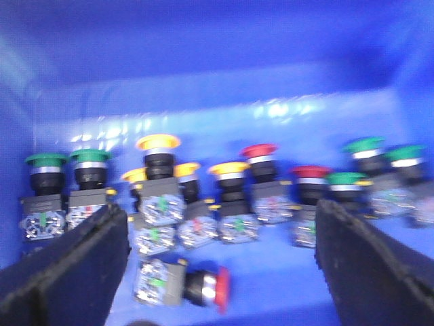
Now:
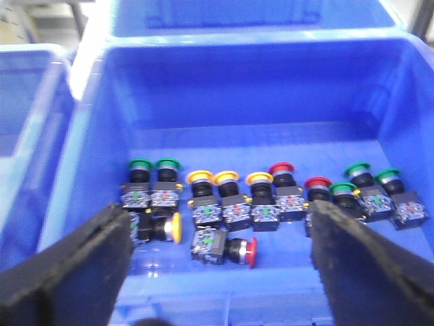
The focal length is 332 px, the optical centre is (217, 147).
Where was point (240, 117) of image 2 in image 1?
[198, 63]
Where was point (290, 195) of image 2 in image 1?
[273, 197]
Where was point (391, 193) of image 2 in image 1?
[411, 184]
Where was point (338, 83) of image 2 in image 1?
[350, 10]
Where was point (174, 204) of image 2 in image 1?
hidden
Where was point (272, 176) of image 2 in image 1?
[248, 165]
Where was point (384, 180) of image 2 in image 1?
[401, 164]
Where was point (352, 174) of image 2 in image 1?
[358, 155]
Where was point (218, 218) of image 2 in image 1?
[172, 243]
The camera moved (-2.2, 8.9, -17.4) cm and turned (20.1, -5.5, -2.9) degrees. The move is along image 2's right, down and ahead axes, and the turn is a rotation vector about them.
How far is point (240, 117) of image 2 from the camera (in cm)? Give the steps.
Same point in image 1: (198, 63)
Lens distortion: small
Corrected for the turn = (198, 63) rotated by (-20.1, 5.5, 2.9) degrees = (232, 181)
Shift in y = 181 - 117 = 64 px
Pixels from centre = 181 - 147 = 34 px
Depth = (focal length · move down - pixels from centre · move ahead) / shift = (332 · 8.9 - 34 · (-17.4)) / 64 = (2954.8 - (-591.6)) / 64 = 3546.4 / 64 = 55.4 cm
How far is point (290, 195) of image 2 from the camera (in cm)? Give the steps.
Same point in image 1: (273, 197)
Lens distortion: small
Corrected for the turn = (273, 197) rotated by (-20.1, 5.5, 2.9) degrees = (310, 336)
Shift in y = 336 - 195 = 141 px
Pixels from centre = 336 - 147 = 189 px
Depth = (focal length · move down - pixels from centre · move ahead) / shift = (332 · 8.9 - 189 · (-17.4)) / 141 = (2954.8 - (-3288.6)) / 141 = 6243.4 / 141 = 44.3 cm
